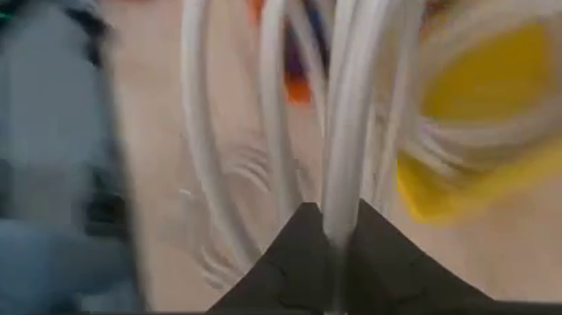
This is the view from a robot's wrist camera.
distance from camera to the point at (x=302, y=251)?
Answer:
around 77 mm
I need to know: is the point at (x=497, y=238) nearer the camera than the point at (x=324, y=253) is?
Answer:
no
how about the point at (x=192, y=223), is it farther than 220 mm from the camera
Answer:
yes
